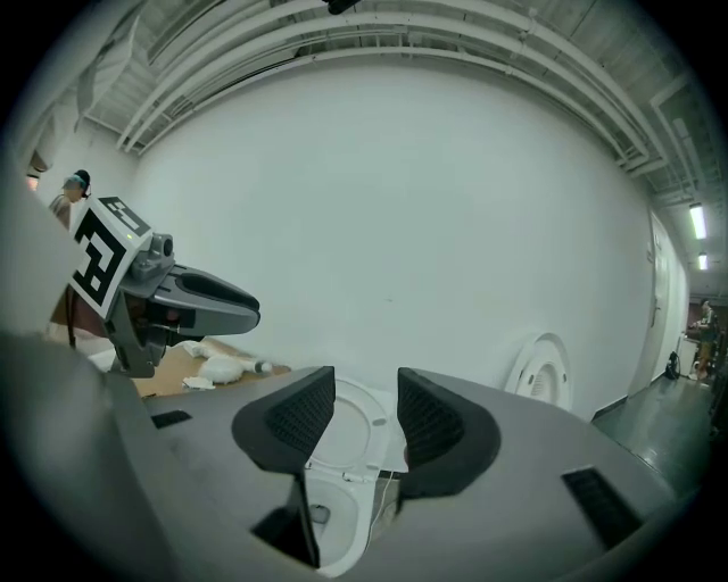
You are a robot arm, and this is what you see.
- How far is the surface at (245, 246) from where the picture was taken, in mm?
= 740
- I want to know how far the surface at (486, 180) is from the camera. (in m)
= 0.612
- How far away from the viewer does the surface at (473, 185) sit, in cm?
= 62.0
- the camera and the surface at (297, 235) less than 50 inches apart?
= Yes
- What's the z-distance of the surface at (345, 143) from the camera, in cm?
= 67.8
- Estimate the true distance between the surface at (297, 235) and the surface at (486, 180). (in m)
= 0.889
